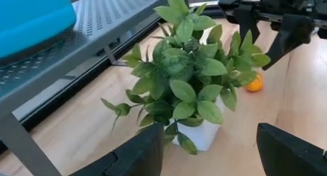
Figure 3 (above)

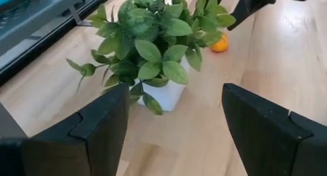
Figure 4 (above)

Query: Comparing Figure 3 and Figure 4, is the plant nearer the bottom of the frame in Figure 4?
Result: no
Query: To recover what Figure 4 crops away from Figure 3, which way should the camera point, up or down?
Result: up
